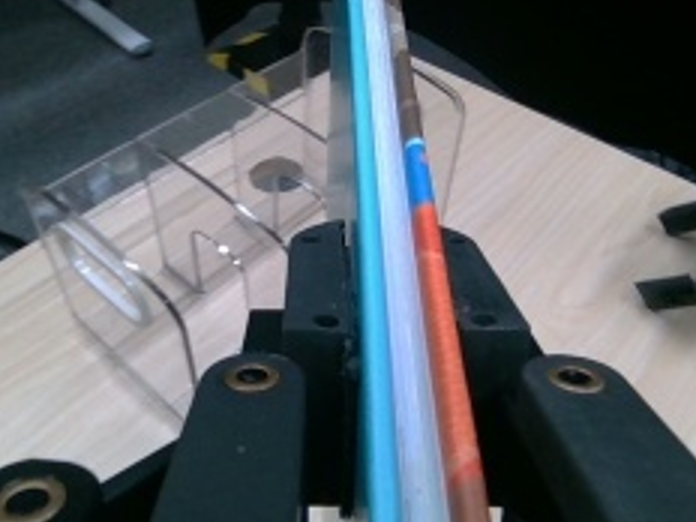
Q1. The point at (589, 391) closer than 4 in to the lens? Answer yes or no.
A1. yes

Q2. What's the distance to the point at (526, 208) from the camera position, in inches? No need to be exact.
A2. 22 in

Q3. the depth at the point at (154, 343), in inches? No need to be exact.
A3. 14 in

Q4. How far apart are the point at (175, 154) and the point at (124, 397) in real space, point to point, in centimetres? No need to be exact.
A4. 17 cm

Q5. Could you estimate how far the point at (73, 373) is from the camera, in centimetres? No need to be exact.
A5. 44 cm

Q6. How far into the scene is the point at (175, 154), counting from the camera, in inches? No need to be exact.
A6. 17 in

